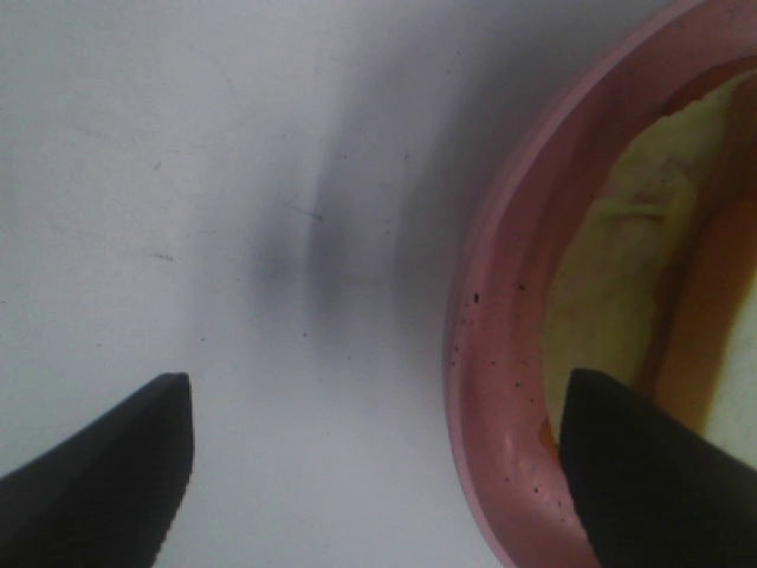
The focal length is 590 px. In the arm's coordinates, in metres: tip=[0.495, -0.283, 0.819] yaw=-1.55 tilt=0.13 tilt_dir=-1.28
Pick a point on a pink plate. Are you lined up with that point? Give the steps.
Pink plate: at (535, 206)
Spot straight below the gripper: (349, 298)
Gap right in the picture: about 0.052 m
Gap up in the picture: about 0.030 m
Picture right, in the arm's axes = (cos(yaw), sin(yaw)) = (cos(-1.55), sin(-1.55)) = (0.021, -1.000)
Picture up, in the arm's axes = (-sin(yaw), cos(yaw)) = (1.000, 0.021)
Move = gap right * picture right + gap up * picture up = 0.052 * (0.021, -1.000) + 0.030 * (1.000, 0.021) = (0.031, -0.051) m
Goal = tip + move = (0.495, -0.283) + (0.031, -0.051) = (0.526, -0.334) m
Length of the move = sqrt(0.031^2 + (-0.051)^2) = 0.060 m
Lined up (within 0.02 m)? 0.060 >= 0.02, so no
